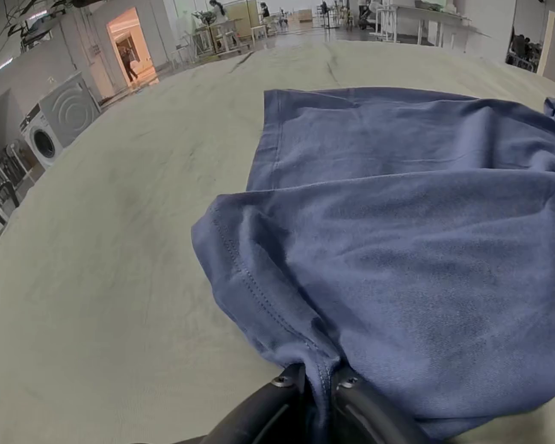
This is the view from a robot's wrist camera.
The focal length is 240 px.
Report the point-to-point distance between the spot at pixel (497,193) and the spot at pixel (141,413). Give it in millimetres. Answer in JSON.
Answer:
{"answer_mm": 234}
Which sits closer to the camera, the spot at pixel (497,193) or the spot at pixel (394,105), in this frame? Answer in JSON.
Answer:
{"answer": "spot at pixel (497,193)"}
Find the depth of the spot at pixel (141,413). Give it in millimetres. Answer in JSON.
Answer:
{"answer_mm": 83}
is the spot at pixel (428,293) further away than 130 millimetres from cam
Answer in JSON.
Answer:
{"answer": false}
